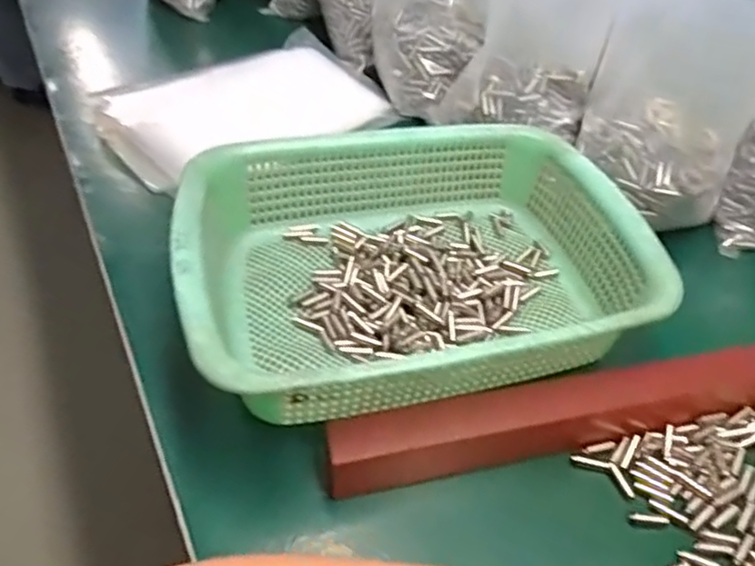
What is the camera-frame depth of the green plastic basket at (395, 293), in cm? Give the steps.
Edge pixels: (176, 309), (659, 238)
Physical size across the line of sight ~ 33.5 cm
Size in the image = sqrt((659 - 176)**2 + (309 - 238)**2) = 488 px
Focal length ~ 630 px
Distance = focal length * physical size / size in the image = 630 * 33.5 / 488 = 43.2 cm
